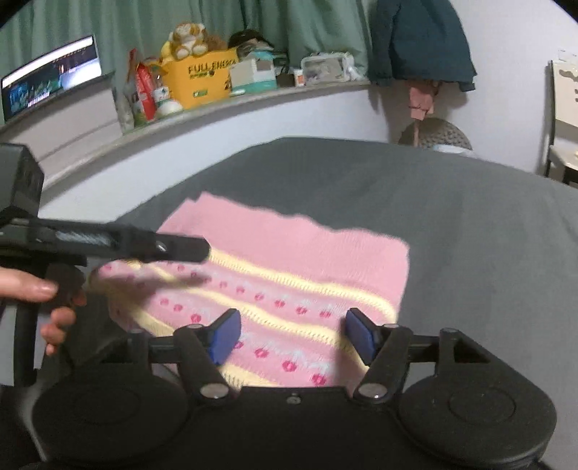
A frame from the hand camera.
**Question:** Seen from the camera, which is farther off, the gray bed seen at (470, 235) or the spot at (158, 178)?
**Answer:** For the gray bed seen at (470, 235) versus the spot at (158, 178), the deeper object is the spot at (158, 178).

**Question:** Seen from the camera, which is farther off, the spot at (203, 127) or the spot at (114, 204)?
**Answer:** For the spot at (203, 127) versus the spot at (114, 204), the deeper object is the spot at (203, 127).

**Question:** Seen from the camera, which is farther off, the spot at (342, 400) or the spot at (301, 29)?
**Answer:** For the spot at (342, 400) versus the spot at (301, 29), the deeper object is the spot at (301, 29).

